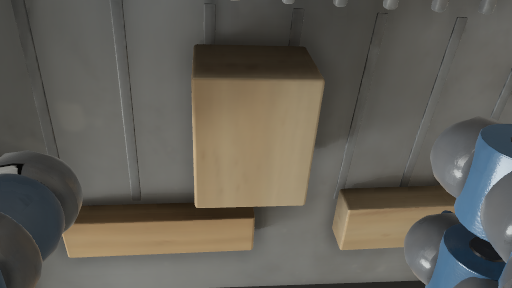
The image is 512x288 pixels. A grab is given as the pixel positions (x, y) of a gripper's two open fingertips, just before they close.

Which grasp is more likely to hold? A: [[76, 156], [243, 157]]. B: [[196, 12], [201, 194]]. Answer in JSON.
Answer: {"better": "B", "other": "finger_hits_object"}

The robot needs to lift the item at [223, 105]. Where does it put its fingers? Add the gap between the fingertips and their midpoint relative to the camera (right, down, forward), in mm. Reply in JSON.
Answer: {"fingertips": [[161, 116], [331, 115]], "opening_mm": 63, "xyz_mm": [-3, -10, 152]}

